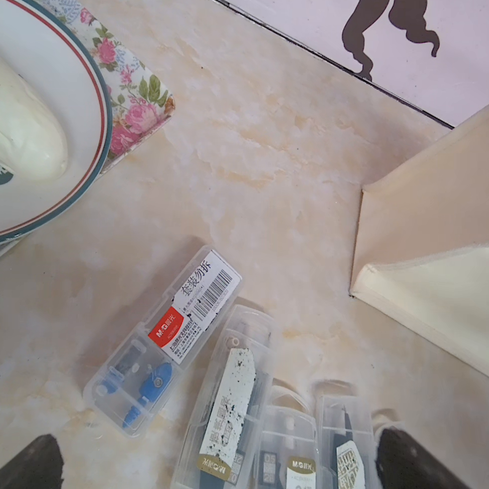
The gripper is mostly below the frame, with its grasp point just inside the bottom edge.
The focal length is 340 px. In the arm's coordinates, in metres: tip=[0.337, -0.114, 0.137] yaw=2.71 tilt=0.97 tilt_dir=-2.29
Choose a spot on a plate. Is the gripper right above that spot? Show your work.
Plate: at (91, 132)
Spot straight below the gripper: (135, 447)
Gap right in the image ≈ -0.055 m
Gap up in the image ≈ 0.183 m
Image right, in the arm's axes = (cos(yaw), sin(yaw)) = (cos(2.71), sin(2.71)) = (-0.908, 0.418)
Image up, in the arm's axes = (-sin(yaw), cos(yaw)) = (-0.418, -0.908)
Move = gap right · image right + gap up · image up = -0.055 · (-0.908, 0.418) + 0.183 · (-0.418, -0.908) = (-0.027, -0.189) m
Goal = tip + move = (0.337, -0.114) + (-0.027, -0.189) = (0.310, -0.303) m
Distance to move = √((-0.027)² + (-0.189)²) = 0.191 m
Lined up (within 0.02 m)? 0.191 ≥ 0.02, so no
